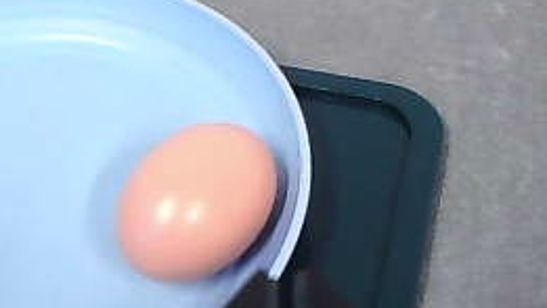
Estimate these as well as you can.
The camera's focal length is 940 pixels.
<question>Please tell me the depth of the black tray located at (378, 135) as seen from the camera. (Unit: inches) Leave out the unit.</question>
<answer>14.1</answer>
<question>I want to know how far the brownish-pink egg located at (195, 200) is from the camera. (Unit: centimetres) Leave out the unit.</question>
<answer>28.5</answer>
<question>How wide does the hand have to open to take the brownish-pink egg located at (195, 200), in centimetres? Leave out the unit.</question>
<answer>5.5</answer>
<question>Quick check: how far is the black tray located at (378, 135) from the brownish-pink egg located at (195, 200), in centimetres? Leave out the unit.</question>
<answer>9.6</answer>
